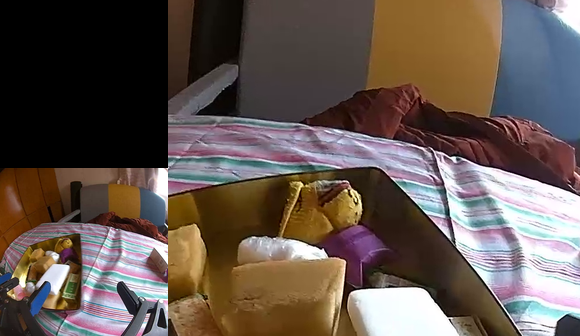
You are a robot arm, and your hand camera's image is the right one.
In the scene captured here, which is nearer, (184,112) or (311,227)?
(311,227)

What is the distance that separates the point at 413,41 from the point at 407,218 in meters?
0.811

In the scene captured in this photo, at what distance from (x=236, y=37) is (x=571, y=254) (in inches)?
42.00

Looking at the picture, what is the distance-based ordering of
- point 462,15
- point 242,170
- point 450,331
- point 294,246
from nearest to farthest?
point 450,331 < point 294,246 < point 242,170 < point 462,15

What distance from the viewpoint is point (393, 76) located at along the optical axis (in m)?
1.032

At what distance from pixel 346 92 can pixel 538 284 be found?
82.3cm

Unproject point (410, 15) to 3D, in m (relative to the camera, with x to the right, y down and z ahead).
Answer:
(0.123, -0.453, 0.993)

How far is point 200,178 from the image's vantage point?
1.318ft

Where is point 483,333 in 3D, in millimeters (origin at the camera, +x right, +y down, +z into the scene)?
(80, 108, 224)

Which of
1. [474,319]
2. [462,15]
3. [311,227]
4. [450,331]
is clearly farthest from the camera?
[462,15]

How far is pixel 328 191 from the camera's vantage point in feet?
1.009

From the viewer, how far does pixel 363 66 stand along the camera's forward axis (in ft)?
3.359

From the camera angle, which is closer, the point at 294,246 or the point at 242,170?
the point at 294,246

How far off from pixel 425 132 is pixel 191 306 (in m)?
0.539

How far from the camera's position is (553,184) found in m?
0.637

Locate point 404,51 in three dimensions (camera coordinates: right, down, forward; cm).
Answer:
(9.8, -34.2, 101.4)

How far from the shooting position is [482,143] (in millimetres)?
670

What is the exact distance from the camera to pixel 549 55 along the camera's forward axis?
3.382ft

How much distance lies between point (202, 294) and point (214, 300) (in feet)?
0.047

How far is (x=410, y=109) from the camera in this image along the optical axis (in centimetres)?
72.0

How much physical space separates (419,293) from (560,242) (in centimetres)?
28.2

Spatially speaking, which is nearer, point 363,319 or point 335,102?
point 363,319

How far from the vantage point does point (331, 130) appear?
1.861 ft
